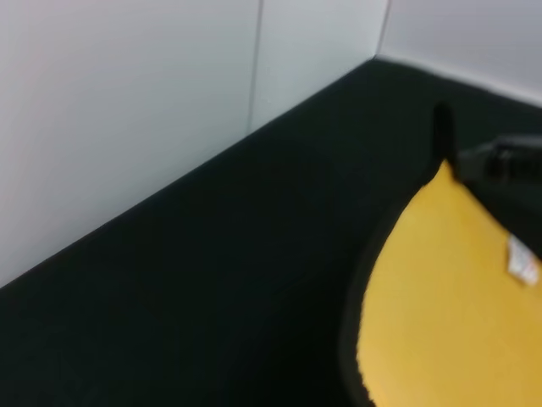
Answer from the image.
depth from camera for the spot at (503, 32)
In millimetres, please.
About 731 millimetres.

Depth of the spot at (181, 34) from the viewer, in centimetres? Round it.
Around 42 centimetres.

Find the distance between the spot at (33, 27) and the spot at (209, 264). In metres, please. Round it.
Estimated: 0.20 metres.

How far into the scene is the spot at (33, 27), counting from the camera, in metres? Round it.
0.31 metres, roughly.

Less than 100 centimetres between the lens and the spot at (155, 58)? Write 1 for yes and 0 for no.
1

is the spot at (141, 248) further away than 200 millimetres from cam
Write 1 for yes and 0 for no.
1

